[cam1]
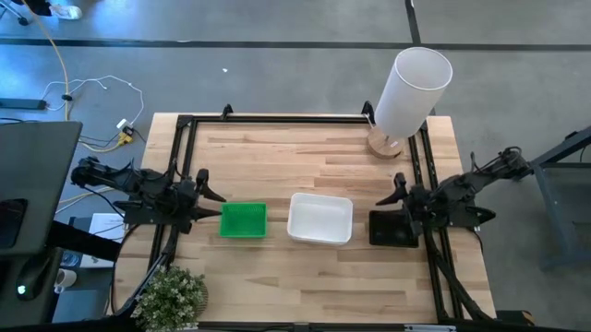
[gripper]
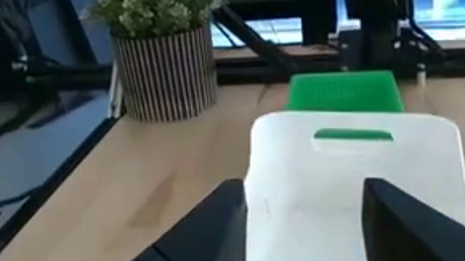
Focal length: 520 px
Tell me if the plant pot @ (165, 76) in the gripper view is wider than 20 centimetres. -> no
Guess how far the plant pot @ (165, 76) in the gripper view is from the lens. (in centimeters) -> approx. 66.8 centimetres
